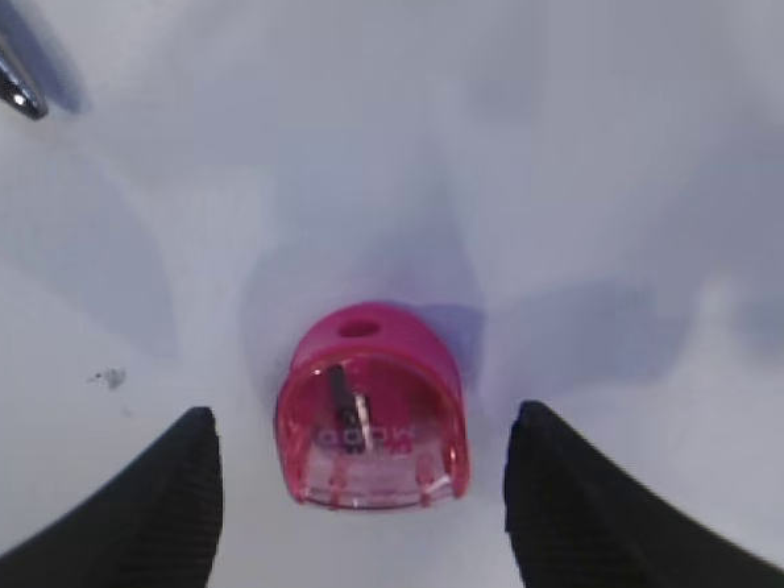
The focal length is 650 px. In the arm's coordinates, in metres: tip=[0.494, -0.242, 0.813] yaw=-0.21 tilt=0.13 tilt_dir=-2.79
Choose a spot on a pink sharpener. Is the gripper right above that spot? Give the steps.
Pink sharpener: at (369, 430)
Spot straight below the gripper: (358, 422)
Error right in the image ~ 0.002 m
Error up in the image ~ -0.002 m
Image right, in the arm's axes = (cos(yaw), sin(yaw)) = (cos(-0.21), sin(-0.21)) = (0.978, -0.208)
Image up, in the arm's axes = (-sin(yaw), cos(yaw)) = (0.208, 0.978)
Move = error right * image right + error up * image up = 0.002 * (0.978, -0.208) + (-0.002) * (0.208, 0.978) = (0.002, -0.002) m
Goal = tip + move = (0.494, -0.242) + (0.002, -0.002) = (0.496, -0.244) m
Length of the move = sqrt(0.002**2 + (-0.002)**2) = 0.003 m
Lined up (within 0.02 m)? 0.003 < 0.02, so yes
